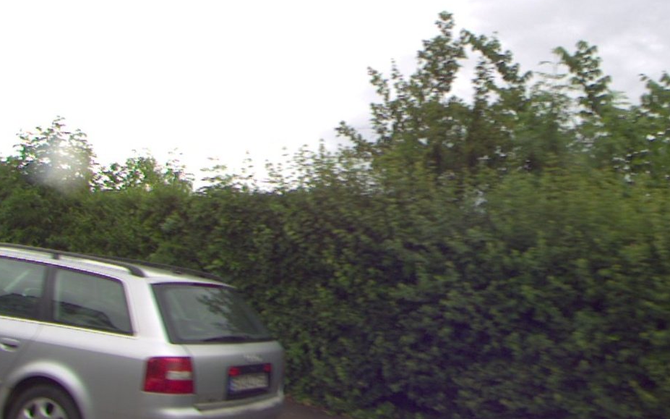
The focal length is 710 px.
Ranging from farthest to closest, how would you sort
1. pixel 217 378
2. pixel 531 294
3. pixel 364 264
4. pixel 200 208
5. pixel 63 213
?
pixel 63 213, pixel 200 208, pixel 364 264, pixel 531 294, pixel 217 378

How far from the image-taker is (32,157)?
11856 millimetres

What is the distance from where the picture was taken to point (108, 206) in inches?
428

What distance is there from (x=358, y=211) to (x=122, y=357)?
3.86m

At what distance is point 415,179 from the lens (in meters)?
8.30

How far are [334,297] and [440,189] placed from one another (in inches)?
64.8

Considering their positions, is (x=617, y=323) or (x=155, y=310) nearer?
(x=155, y=310)

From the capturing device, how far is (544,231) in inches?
261

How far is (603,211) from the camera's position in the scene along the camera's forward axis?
6885mm

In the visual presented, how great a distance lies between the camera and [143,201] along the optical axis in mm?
10257

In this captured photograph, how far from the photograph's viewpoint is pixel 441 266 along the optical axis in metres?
6.97

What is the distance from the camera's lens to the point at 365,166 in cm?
877

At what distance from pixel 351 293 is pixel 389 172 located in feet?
4.74

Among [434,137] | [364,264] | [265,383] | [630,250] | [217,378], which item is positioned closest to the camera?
[217,378]

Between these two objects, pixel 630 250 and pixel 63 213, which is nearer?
pixel 630 250

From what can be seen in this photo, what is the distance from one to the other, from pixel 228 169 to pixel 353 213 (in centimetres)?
226

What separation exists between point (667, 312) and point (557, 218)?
164 centimetres

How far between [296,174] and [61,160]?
5310 mm

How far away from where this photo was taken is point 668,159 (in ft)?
30.7

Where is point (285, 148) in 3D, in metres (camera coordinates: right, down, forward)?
(-0.57, -0.68, 8.82)

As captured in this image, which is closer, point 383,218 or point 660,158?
point 383,218

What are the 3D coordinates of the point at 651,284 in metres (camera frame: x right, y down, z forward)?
(2.75, 0.61, 5.93)

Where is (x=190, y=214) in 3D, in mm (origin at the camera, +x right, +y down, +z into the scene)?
(-1873, 82, 9660)
